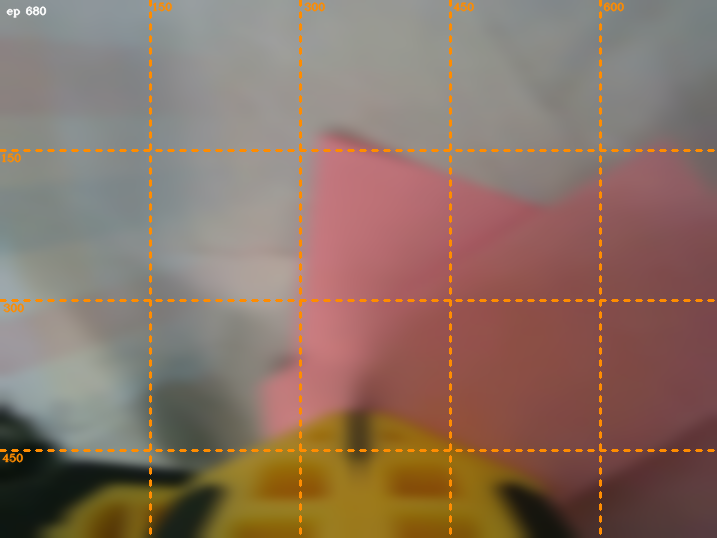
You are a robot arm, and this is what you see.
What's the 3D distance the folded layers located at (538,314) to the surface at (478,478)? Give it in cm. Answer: approximately 2.6 centimetres
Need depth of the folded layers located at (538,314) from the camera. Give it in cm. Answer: approximately 6.3 centimetres
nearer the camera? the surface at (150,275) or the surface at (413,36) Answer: the surface at (413,36)
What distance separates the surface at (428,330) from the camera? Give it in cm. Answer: approximately 7.6 centimetres
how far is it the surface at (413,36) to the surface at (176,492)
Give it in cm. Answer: approximately 13.5 centimetres
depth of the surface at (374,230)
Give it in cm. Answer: approximately 7.8 centimetres
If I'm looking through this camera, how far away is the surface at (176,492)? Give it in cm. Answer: approximately 13.0 centimetres
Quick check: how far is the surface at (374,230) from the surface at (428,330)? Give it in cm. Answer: approximately 2.0 centimetres
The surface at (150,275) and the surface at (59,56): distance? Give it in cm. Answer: approximately 7.9 centimetres
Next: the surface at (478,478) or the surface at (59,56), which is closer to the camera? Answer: the surface at (478,478)
